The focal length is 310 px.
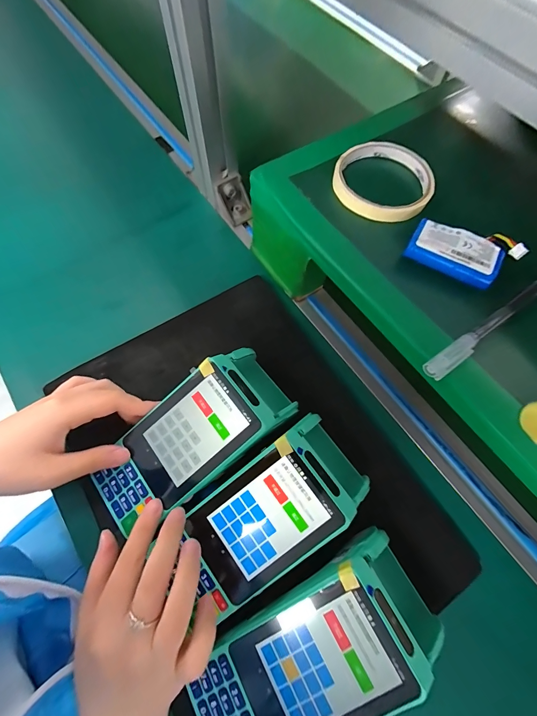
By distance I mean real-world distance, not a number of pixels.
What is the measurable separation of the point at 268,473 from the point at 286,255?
205 millimetres

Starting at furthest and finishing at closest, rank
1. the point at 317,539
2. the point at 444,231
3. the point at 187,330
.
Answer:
1. the point at 187,330
2. the point at 444,231
3. the point at 317,539

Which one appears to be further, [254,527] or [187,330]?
[187,330]

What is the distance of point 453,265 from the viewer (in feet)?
0.771

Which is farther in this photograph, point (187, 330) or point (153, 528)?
point (187, 330)

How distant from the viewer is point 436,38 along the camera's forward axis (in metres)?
0.250

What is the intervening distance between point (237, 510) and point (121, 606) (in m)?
0.088

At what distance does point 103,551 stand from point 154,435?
0.286 feet

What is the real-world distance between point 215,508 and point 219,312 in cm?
19.7

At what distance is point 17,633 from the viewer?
0.754ft

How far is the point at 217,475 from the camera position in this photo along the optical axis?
236mm

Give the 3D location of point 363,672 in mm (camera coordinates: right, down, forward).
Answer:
(58, 193, 189)

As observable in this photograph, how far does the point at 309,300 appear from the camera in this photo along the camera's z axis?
1.184 feet

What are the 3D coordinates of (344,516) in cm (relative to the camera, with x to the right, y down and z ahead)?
(5.3, 11.1, 21.6)

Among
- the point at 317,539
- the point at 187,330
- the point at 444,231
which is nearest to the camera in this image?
the point at 317,539

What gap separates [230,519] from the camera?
228mm

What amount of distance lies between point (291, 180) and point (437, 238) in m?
0.135

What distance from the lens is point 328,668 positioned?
19.5cm

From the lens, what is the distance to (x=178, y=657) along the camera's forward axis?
18.2cm

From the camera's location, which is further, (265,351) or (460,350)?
(265,351)

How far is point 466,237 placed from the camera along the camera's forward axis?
23.7 cm

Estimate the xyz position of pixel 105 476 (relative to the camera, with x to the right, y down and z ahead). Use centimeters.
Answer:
(-13.2, 9.7, 25.2)

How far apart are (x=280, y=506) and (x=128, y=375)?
19.3cm
